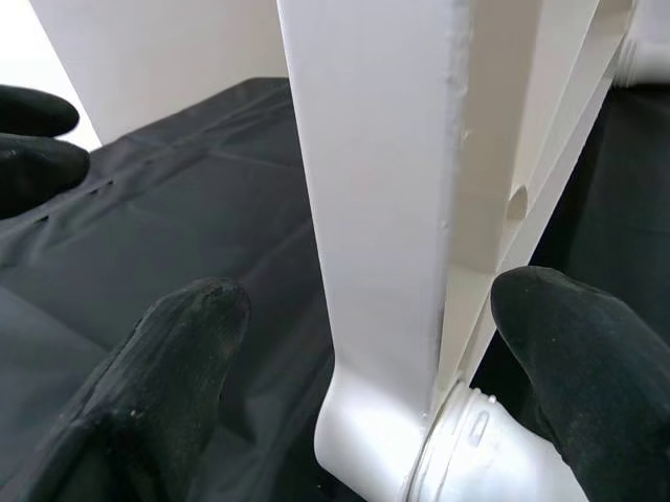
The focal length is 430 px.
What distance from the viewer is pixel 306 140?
0.299ft

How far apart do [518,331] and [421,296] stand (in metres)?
0.02

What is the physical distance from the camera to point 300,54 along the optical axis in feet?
0.26

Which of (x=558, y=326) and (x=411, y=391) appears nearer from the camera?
(x=558, y=326)

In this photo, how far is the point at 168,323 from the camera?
7.2cm

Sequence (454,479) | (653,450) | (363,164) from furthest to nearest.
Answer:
(454,479)
(363,164)
(653,450)

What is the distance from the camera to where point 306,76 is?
0.08 metres

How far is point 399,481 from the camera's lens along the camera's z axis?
136mm

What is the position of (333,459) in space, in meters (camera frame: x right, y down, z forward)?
(-0.001, 0.080, 0.158)

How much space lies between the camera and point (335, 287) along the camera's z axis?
0.384ft

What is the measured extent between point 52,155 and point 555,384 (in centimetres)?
17.8

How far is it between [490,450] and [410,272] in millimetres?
77

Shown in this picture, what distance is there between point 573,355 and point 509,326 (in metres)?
0.02

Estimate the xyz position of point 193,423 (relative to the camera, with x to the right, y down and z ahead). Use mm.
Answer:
(-24, 30, 71)

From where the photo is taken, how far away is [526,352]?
87 mm

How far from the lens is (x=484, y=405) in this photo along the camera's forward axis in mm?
144

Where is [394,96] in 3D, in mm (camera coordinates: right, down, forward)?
(10, -26, 75)

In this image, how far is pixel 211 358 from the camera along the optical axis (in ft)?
0.26

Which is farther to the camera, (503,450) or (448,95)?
(503,450)

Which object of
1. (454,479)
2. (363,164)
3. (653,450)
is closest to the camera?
(653,450)

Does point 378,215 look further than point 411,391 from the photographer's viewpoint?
No
